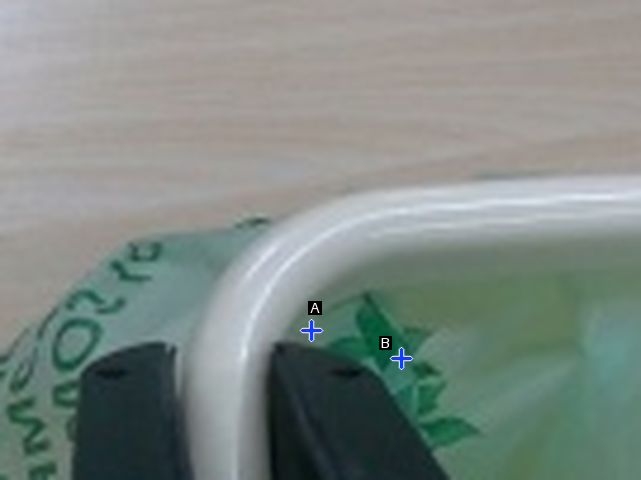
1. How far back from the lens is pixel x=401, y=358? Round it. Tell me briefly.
From where the picture was taken, pixel x=401, y=358 is about 5 in away.
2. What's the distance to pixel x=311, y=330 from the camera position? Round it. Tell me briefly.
The depth of pixel x=311, y=330 is 4 in.
